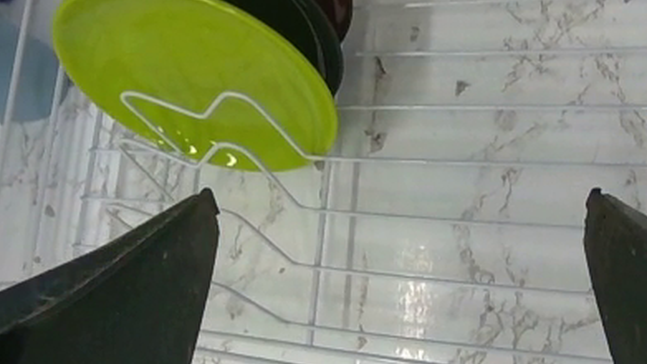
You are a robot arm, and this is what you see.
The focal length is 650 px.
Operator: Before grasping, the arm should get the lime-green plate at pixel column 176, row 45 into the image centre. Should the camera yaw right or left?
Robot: left
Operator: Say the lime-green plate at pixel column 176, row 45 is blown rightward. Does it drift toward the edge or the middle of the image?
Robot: the middle
